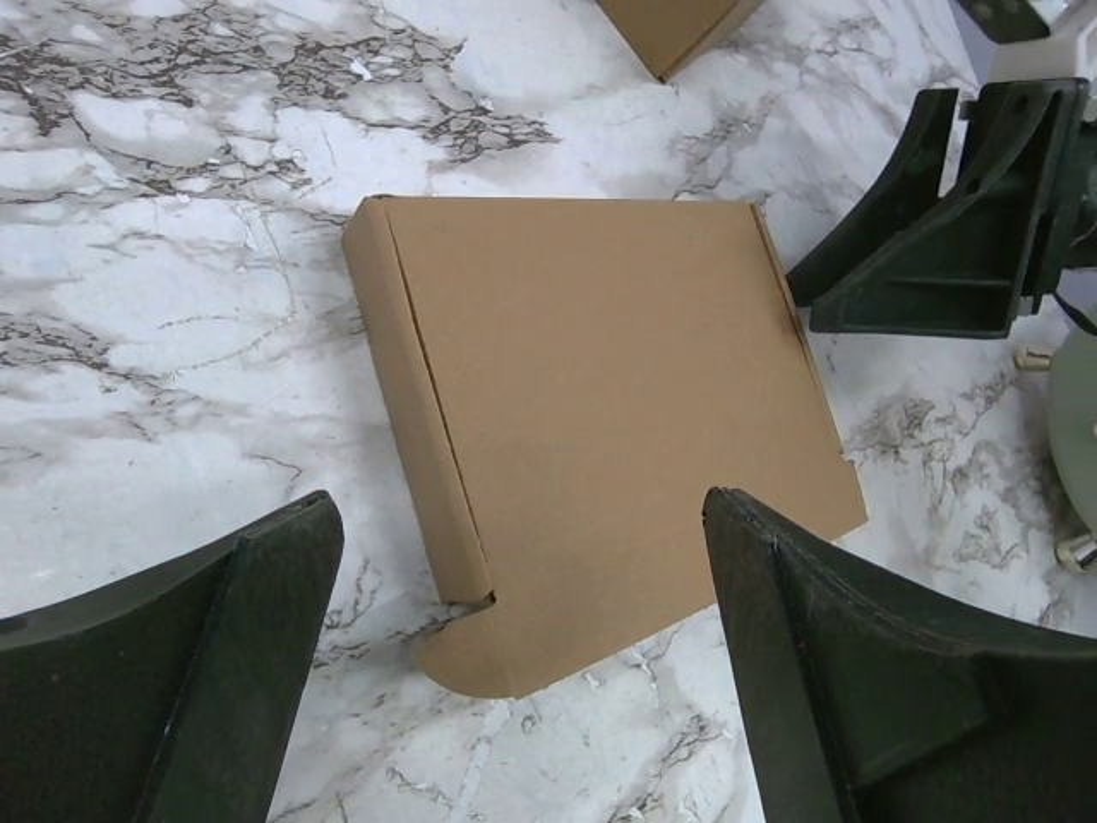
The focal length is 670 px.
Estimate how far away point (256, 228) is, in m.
0.22
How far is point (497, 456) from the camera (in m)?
0.21
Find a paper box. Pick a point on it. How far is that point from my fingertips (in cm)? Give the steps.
Where the fingertips would meet: at (522, 504), depth ≈ 14.9 cm
Paper box: at (600, 379), depth ≈ 24.2 cm
Forward = object depth − fingertip depth = 24.2 − 14.9 = 9.3 cm
Right of the fingertips ≈ 2.4 cm
Down from the fingertips ≈ -3.3 cm
Straight-line distance = √(forward² + right² + down²) = √(9.3² + 2.4² + (-3.3)²) = 10.2 cm
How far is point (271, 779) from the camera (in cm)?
11.1
